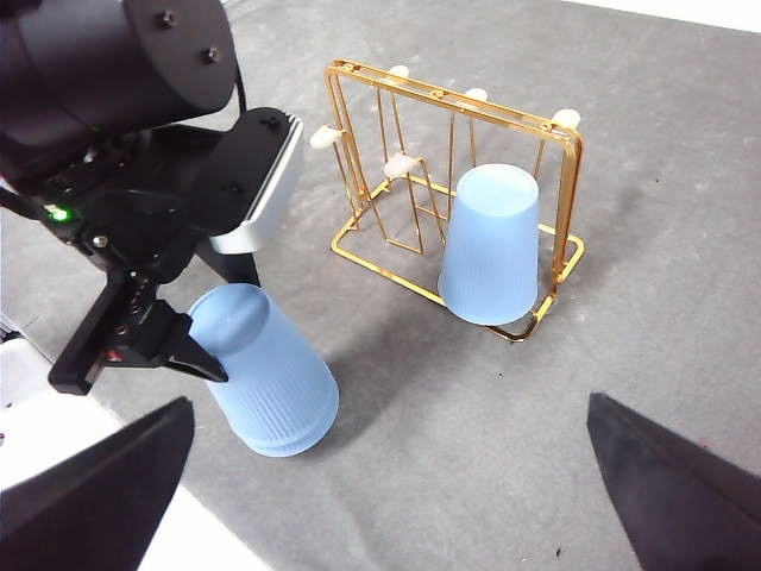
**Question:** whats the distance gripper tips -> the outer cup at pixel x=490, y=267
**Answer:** Close to 269 mm.

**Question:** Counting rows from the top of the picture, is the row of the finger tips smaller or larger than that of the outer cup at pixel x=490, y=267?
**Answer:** The row number is larger for the finger tips.

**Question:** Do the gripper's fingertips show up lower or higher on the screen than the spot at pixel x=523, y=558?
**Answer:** The gripper's fingertips are higher in the picture.

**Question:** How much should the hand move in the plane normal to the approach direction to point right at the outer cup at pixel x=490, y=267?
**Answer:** Move 71 mm right and 54 mm down.

